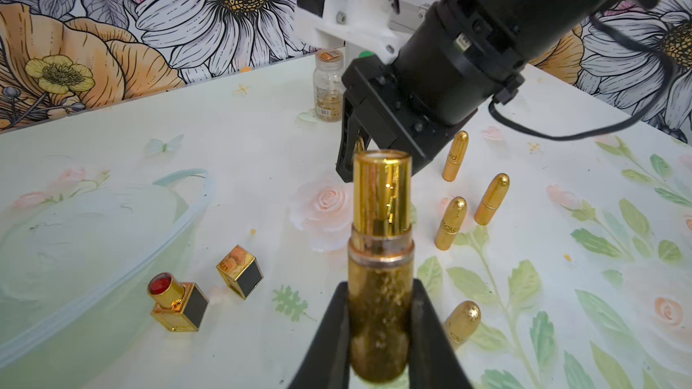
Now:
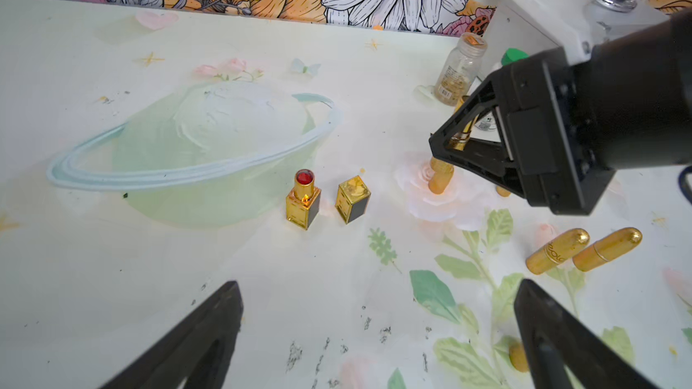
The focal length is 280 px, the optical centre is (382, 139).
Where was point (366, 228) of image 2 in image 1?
[269, 292]
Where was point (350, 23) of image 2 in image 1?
[213, 75]
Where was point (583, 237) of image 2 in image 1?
[461, 203]
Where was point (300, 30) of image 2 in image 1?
[151, 104]
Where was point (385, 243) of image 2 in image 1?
[293, 297]
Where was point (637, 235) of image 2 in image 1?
[505, 179]
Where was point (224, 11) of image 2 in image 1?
[46, 117]
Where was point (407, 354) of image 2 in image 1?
out of view
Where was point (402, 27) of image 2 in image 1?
[273, 60]
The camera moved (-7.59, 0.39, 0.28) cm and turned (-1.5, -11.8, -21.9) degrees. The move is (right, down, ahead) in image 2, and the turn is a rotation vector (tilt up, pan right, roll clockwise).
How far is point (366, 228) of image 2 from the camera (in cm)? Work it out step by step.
In image 1: (269, 292)
Lens distortion: small, but non-square pixels can throw off triangulation
Depth by eye: about 28.3 cm
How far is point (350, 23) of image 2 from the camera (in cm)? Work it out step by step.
In image 1: (213, 75)
Lens distortion: small, but non-square pixels can throw off triangulation
Depth by eye: about 57.5 cm
